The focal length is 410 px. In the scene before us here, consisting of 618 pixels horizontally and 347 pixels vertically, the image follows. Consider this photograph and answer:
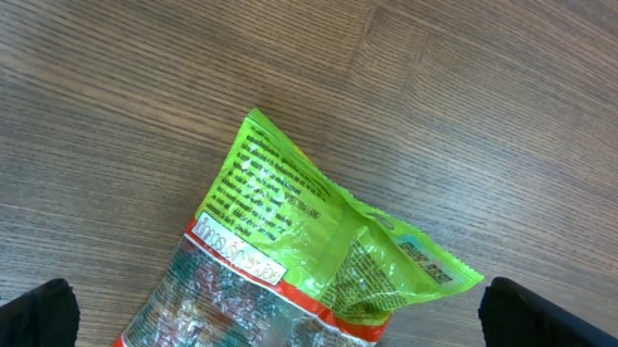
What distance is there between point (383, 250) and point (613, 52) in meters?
0.219

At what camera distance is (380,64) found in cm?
22.8

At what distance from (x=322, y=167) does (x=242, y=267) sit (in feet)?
0.236

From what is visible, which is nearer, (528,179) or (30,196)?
(30,196)

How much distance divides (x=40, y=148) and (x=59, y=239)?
0.045 meters

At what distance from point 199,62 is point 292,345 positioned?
0.473 feet

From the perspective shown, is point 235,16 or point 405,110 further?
point 405,110

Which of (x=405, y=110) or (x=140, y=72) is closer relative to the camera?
(x=140, y=72)

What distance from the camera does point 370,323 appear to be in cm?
21.8

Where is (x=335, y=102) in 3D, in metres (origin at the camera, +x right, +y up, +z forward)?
(0.014, 0.039, 0.224)

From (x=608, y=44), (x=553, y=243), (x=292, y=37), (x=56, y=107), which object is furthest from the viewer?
(x=553, y=243)

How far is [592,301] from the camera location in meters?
0.333

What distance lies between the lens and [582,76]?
27.8 centimetres

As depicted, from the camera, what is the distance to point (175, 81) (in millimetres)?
194

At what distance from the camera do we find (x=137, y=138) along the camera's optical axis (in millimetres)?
194

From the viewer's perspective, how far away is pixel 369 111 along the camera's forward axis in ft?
0.762

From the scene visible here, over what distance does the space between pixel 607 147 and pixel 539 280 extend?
0.106 metres

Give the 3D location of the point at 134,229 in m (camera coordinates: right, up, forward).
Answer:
(-0.089, -0.029, 0.203)

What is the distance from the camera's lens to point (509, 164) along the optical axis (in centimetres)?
27.4

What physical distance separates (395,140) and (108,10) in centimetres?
16.5

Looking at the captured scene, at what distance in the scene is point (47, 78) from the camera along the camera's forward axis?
175 millimetres

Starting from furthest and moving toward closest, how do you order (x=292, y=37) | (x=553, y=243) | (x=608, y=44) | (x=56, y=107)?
(x=553, y=243)
(x=608, y=44)
(x=292, y=37)
(x=56, y=107)

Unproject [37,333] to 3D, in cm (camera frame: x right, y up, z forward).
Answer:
(-5.4, -3.2, 7.8)
